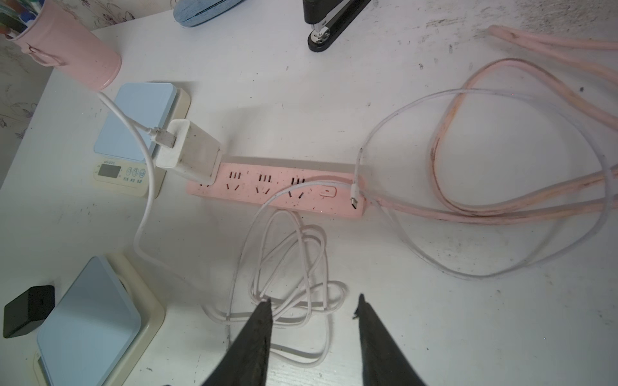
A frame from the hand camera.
Turning the camera which way, left or right, would succeed in moving the white charger adapter toward the centre of the frame?
(1) right
(2) left
2
Pushed sideways the long way to the frame's border, which border does the white charger adapter hit, left or right?
(1) right
(2) left
1
